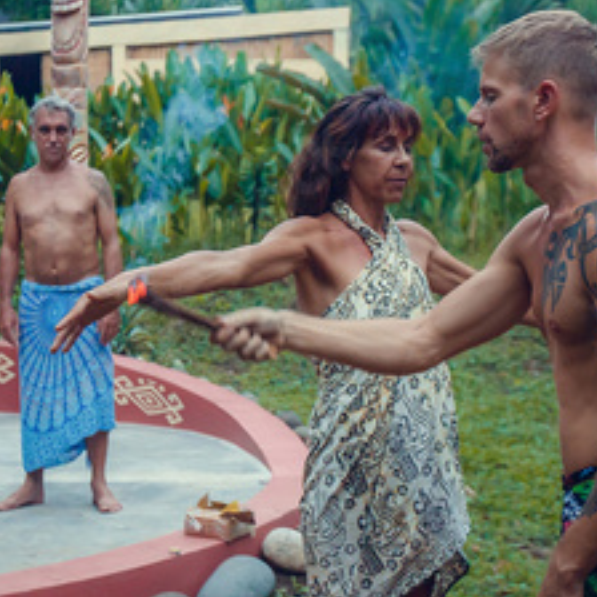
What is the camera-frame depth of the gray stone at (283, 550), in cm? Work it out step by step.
Edges: (286, 527), (287, 573)
Actual span across the line of sight ≈ 17.9 cm
Span in the image = √((287 − 286)² + (573 − 527)²) = 46 px
Focal length ≈ 1120 px
Distance = focal length × actual span / span in the image = 1120 × 17.9 / 46 = 435.8 cm
